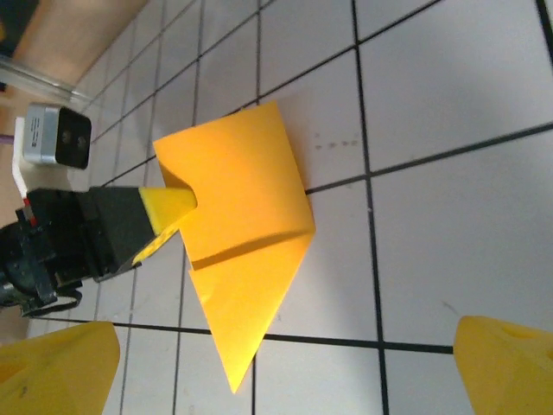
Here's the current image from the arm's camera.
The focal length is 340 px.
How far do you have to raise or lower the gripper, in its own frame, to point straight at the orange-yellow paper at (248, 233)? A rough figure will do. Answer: Down by 5 cm
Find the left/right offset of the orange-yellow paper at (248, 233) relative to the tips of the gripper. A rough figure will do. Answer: Left by 2 cm
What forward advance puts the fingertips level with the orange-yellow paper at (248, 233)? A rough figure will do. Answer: 14 cm
